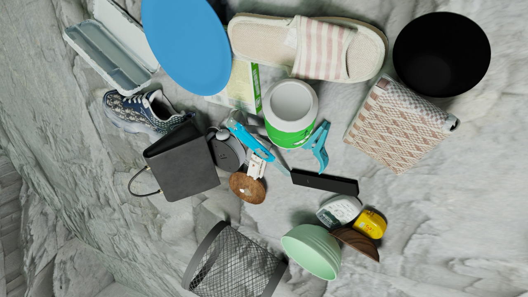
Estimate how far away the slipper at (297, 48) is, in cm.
58.8
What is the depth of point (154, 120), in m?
0.883
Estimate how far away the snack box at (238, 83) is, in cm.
73.3
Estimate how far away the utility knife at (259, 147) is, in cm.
77.6
